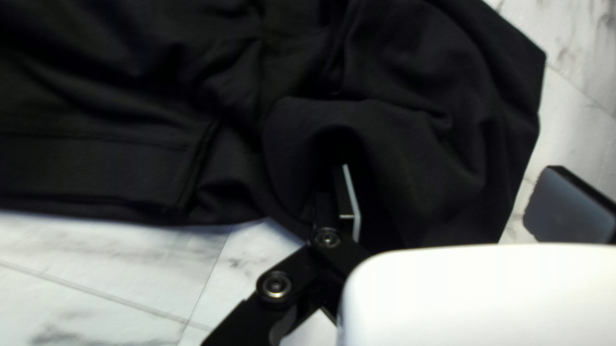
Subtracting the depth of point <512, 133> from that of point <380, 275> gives -17.7 cm.
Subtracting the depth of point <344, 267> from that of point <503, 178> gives 14.7 cm.
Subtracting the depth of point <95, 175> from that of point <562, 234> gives -4.2 cm.
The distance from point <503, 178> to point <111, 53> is 25.3 cm.
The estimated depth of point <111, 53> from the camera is 16.2 cm.
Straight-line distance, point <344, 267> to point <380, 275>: 2.0 cm.
